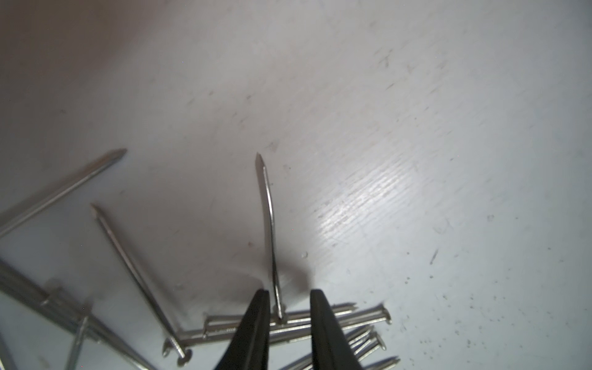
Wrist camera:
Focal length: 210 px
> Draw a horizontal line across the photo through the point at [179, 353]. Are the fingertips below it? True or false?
False
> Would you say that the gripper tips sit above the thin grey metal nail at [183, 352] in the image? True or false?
True
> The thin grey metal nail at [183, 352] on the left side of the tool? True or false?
True
